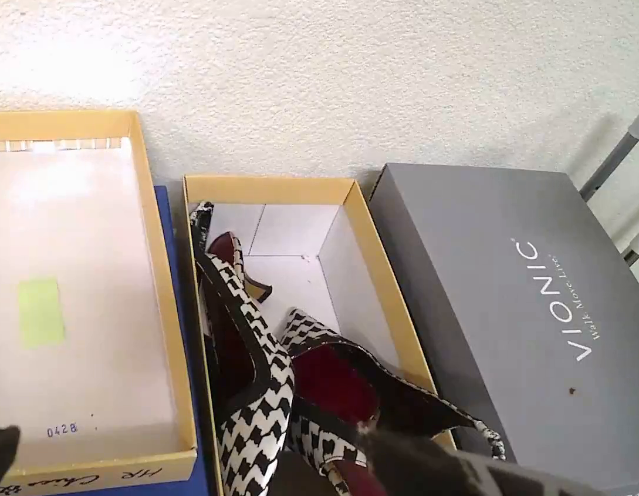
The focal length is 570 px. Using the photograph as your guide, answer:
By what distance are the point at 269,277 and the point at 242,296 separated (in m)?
0.12

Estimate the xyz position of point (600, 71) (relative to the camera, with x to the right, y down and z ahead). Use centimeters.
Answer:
(24.9, -15.4, 52.6)

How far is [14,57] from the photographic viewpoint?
376 mm

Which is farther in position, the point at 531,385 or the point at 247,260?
the point at 247,260

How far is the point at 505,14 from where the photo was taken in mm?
456

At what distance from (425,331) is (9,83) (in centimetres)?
35.4

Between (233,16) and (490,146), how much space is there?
286 mm

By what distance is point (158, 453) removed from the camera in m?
0.28

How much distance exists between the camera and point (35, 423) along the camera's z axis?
278 millimetres

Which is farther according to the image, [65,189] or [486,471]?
[65,189]

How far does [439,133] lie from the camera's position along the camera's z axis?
541mm

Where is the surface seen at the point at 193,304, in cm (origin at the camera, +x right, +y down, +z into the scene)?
(-8.6, 3.9, 40.1)

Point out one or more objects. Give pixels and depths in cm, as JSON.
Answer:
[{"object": "shoes", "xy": [301, 404], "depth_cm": 35.1}]

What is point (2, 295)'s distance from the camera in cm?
32.4

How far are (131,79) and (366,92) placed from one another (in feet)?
0.62

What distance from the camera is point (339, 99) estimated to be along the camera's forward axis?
0.48m

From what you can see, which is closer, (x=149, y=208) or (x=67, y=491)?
(x=67, y=491)

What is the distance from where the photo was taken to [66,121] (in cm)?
41.5
